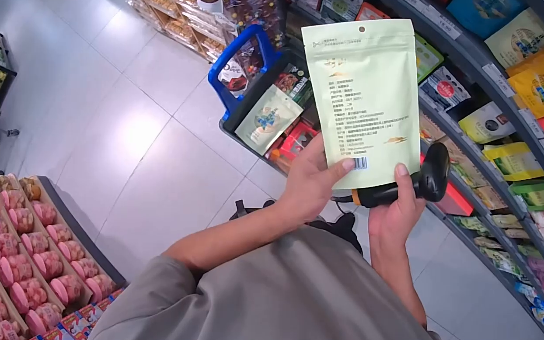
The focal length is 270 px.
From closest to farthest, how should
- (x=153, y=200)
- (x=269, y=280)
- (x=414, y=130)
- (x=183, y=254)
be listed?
(x=269, y=280) < (x=414, y=130) < (x=183, y=254) < (x=153, y=200)

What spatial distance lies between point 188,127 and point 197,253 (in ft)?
4.078

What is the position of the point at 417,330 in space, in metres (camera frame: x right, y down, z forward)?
(0.181, 0.203, 0.259)

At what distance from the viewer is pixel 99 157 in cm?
149.7

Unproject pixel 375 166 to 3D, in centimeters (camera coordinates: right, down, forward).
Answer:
(14.0, -0.7, 34.7)

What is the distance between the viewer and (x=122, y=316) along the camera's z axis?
7.40 inches

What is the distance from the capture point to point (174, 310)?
0.730ft

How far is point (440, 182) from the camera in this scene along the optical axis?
0.330m

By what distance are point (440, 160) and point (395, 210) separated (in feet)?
0.362

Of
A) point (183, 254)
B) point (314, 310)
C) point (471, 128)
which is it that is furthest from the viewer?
point (471, 128)

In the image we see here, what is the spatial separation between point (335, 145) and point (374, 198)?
4.09 inches

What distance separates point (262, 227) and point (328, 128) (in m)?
0.163

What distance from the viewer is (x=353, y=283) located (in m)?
0.323

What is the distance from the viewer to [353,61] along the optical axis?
1.001 feet

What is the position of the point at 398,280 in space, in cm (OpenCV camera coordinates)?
(19.7, 17.3, 36.1)

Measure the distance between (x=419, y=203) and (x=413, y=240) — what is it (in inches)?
53.59

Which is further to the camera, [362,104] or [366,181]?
[366,181]

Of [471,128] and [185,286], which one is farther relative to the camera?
[471,128]

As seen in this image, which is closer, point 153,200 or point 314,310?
point 314,310

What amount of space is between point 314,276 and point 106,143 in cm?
166.7

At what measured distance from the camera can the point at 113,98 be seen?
1.539 m

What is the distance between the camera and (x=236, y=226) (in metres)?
0.387

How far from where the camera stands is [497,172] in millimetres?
696
